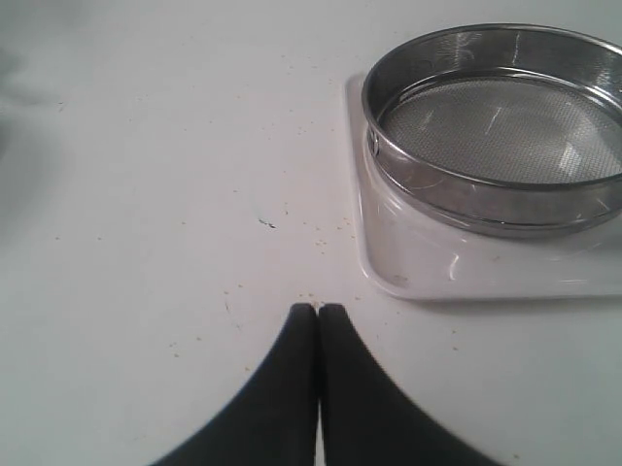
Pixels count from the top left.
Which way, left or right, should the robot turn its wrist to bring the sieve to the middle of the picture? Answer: Right.
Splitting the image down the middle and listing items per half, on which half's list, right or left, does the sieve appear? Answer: Right.
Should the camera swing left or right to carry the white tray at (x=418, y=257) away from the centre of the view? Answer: Left.
